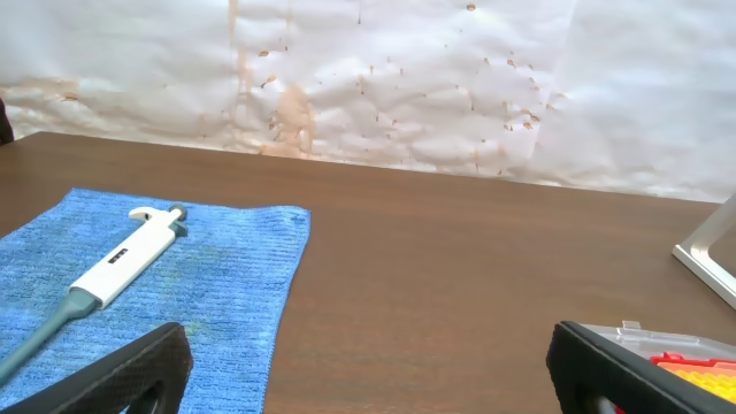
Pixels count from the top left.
[request] Please identify which of the surface at (280, 384) and the surface at (575, 257) is nearest the camera. Use a full sentence.
[reply] Between the surface at (575, 257) and the surface at (280, 384), the nearer to the camera turns out to be the surface at (280, 384).
[request] Compared with the surface at (74, 312), is the surface at (696, 214) closer to the camera? Answer yes or no.
[reply] no
[request] Give me the direct distance from the surface at (501, 370) to the surface at (74, 312). Use a full sentence.
[reply] From the surface at (501, 370) to the surface at (74, 312) it is 13.6 in.
[request] Camera distance of the surface at (501, 370)? Tell me briefly.
[reply] The surface at (501, 370) sits 11.7 in from the camera.
[request] Give me the range from the camera to the surface at (171, 17). Use a full sentence.
[reply] Measured from the camera, the surface at (171, 17) is 20.9 in away.
[request] Give me the depth of the surface at (31, 69). Use a full sentence.
[reply] Along the camera's viewing axis, the surface at (31, 69) is 22.6 in out.
[request] The surface at (696, 214) is how far from the surface at (575, 257)? Use a full sentence.
[reply] distance from the surface at (575, 257) to the surface at (696, 214) is roughly 11.9 in
